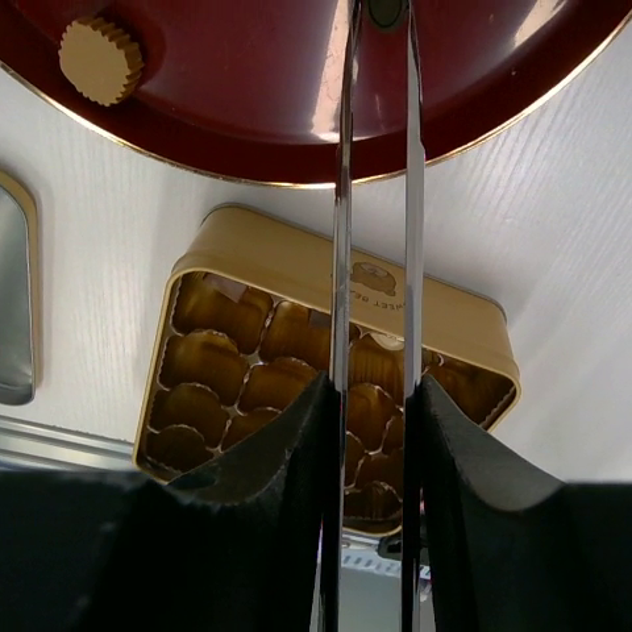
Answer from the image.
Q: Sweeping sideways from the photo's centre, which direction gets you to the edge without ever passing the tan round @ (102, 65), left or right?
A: Right
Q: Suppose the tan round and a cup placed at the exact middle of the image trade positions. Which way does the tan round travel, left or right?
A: Right
